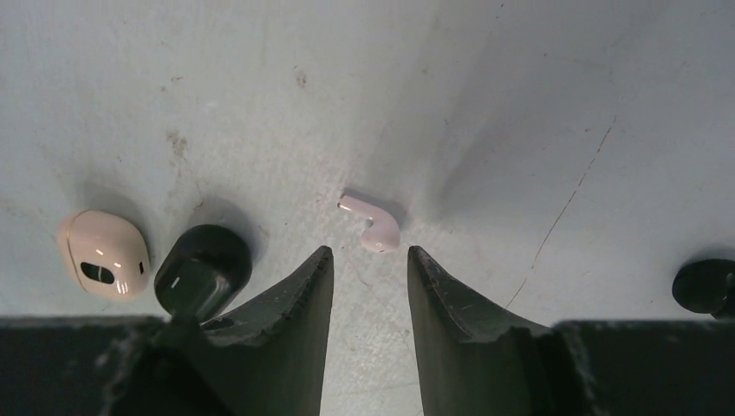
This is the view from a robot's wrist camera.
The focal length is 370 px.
Q: Which lies at the greater depth: the white stemmed earbud at [384, 229] or the spot at [12, 256]?
A: the spot at [12, 256]
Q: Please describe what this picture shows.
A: A dark two-fingered gripper is positioned above a scuffed, light grey surface on which a pale stemmed earbud lies, with a rounded pale pink object and dark objects nearby.
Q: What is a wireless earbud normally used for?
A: Listening to audio.
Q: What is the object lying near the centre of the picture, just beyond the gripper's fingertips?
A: It is a pale, stemmed wireless earbud.
